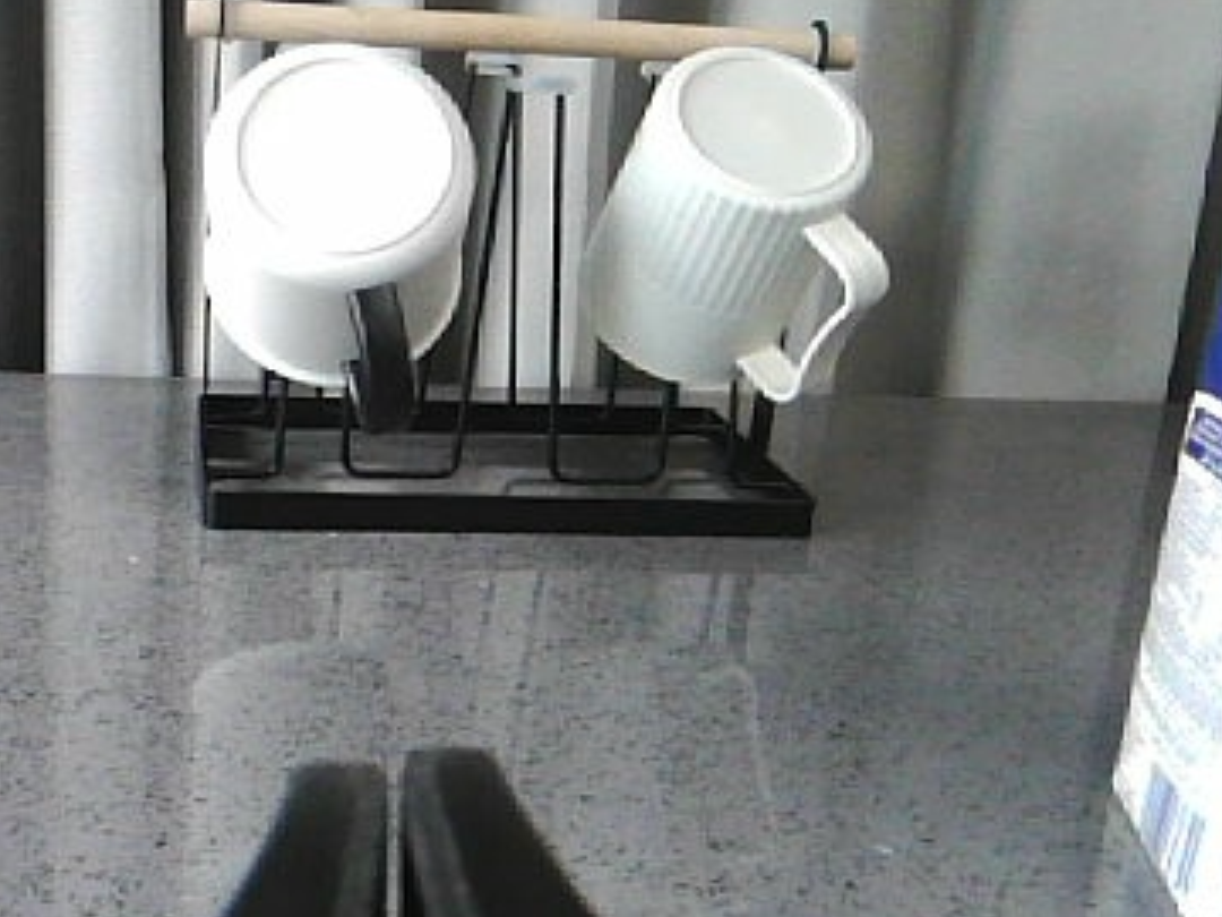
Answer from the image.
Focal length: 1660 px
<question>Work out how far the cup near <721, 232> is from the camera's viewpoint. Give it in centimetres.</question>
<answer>55.6 cm</answer>
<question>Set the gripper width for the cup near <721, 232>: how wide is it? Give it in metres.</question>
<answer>0.099 m</answer>
